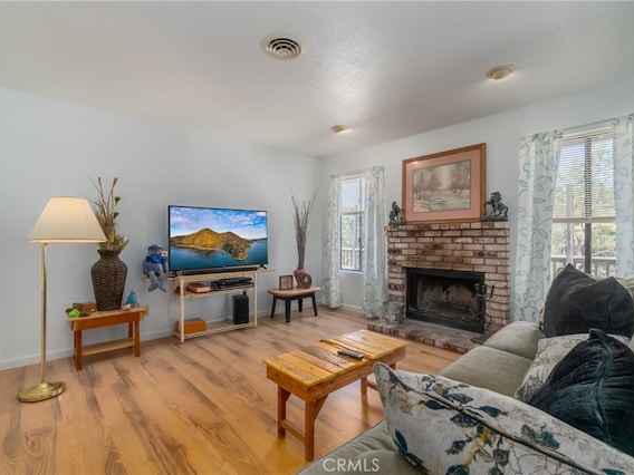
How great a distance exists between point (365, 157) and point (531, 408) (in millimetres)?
4377

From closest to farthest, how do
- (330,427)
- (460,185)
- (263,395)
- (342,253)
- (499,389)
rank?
(499,389), (330,427), (263,395), (460,185), (342,253)

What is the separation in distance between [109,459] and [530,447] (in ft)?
6.66

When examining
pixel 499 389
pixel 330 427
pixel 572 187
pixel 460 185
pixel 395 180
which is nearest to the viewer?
pixel 499 389

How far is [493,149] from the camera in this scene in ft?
11.3

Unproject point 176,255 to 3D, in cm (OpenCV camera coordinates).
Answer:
(-158, 21, 356)

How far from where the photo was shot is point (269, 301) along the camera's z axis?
4.71 meters

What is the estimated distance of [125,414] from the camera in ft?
6.85

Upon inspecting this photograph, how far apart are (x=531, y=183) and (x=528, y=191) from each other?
0.08 m

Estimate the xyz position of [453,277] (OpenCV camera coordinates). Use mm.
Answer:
(1616, 468, 3693)

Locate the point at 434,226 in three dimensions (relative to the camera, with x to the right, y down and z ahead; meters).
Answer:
(1.42, -0.13, 3.78)

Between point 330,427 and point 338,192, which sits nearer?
point 330,427

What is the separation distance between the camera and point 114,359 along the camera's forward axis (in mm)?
2989

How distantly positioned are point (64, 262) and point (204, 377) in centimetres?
185

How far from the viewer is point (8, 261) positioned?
9.24 ft

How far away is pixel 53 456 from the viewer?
1709mm

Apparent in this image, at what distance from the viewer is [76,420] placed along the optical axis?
6.63ft

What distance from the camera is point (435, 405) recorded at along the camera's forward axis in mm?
667

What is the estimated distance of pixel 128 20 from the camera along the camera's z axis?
1.90 metres

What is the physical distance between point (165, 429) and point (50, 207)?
179cm

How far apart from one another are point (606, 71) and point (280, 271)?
4.17m

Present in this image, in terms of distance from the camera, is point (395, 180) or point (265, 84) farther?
point (395, 180)
